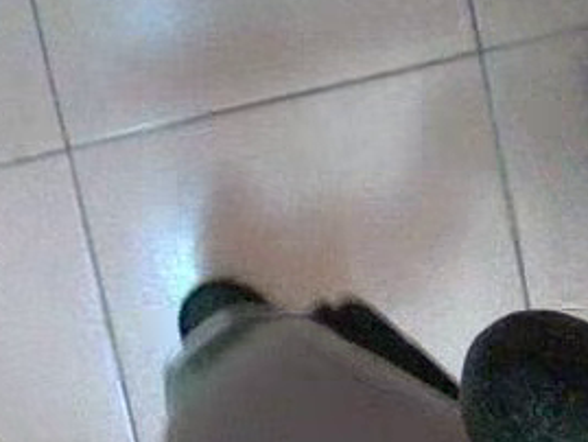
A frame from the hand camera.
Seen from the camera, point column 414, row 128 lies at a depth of 0.616 meters.
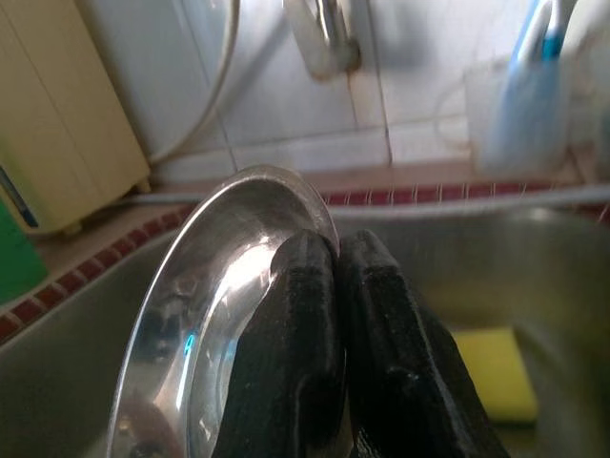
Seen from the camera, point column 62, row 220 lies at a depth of 0.373 meters.
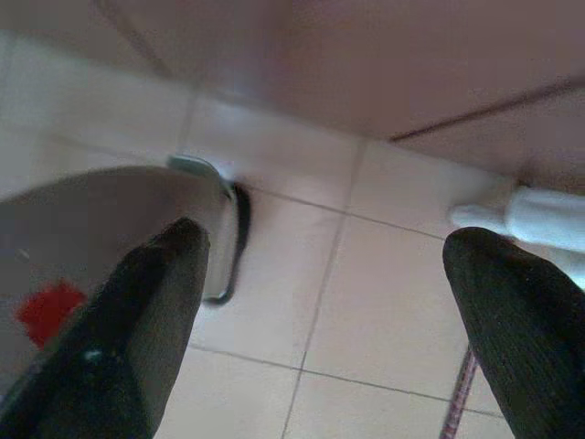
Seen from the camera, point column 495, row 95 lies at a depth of 0.273 meters.
